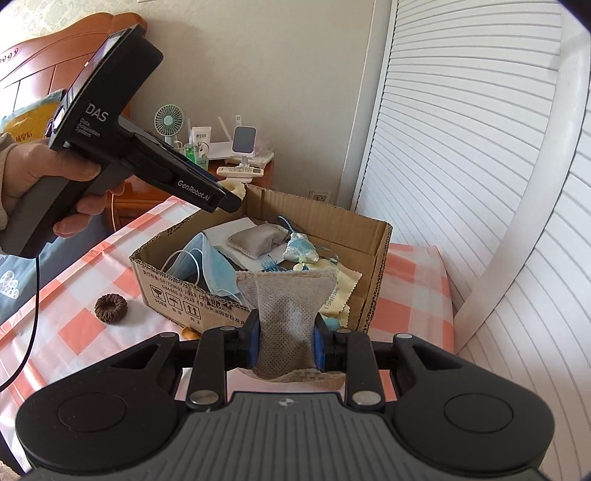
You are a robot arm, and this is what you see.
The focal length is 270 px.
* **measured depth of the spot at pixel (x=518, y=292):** 24 cm
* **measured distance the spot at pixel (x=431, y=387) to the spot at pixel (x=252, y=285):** 10 cm
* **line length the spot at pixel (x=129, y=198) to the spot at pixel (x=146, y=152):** 61 cm
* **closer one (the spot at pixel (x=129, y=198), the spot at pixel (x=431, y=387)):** the spot at pixel (x=431, y=387)
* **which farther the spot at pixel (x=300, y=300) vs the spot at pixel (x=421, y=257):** the spot at pixel (x=421, y=257)
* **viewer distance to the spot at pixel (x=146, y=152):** 14 cm
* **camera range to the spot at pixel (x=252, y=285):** 14 cm
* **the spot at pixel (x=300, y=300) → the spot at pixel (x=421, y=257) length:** 40 cm
